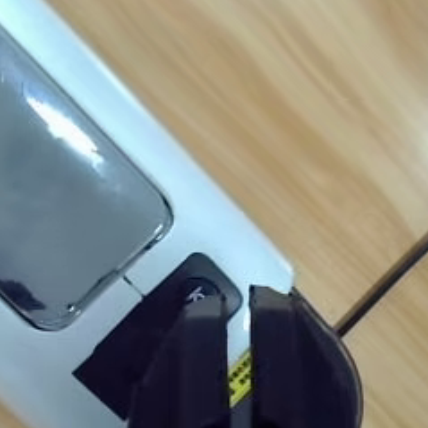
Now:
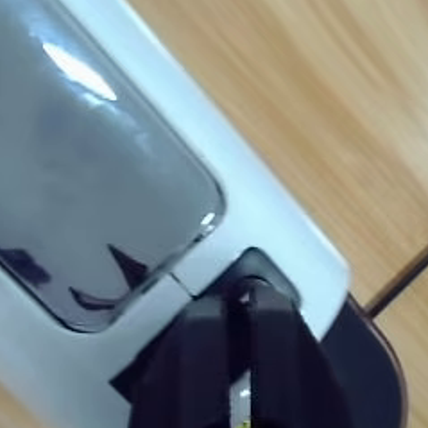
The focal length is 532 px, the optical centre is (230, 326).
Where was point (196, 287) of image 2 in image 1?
[145, 288]
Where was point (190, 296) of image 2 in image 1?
[141, 296]
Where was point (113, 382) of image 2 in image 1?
[76, 373]
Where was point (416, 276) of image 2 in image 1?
[390, 288]
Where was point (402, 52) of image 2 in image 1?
[367, 81]
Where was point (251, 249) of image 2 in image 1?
[196, 254]
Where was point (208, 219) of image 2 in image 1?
[157, 229]
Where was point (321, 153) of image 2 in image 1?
[294, 175]
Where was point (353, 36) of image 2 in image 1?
[321, 68]
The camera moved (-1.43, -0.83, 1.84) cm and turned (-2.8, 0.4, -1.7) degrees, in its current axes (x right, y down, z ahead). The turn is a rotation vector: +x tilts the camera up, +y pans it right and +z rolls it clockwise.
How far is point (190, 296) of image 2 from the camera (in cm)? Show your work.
Same point in image 1: (141, 296)
Lens distortion: small
With the camera's turn undone = (141, 296) rotated by (2.8, -0.4, 1.7) degrees = (138, 267)
Disparity in x = 138 − 190 = -52 px
Pixels from centre = 138 − 230 = -92 px
Depth = (focal length × move right − pixels from centre × move ahead) ÷ disparity = (532 × (-1.43) − (-92) × 1.84) ÷ (-52) = (-760.76 − (-169.28)) ÷ (-52) = -591.48 ÷ (-52) = 11.4 cm
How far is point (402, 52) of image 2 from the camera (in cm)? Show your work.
Same point in image 1: (367, 81)
Lens distortion: small
With the camera's turn undone = (367, 81) rotated by (2.8, -0.4, 1.7) degrees = (374, 53)
Disparity in x = 374 − 402 = -28 px
Pixels from centre = 374 − 230 = 144 px
Depth = (focal length × move right − pixels from centre × move ahead) ÷ disparity = (532 × (-1.43) − 144 × 1.84) ÷ (-28) = (-760.76 − 264.96) ÷ (-28) = -1025.72 ÷ (-28) = 36.6 cm
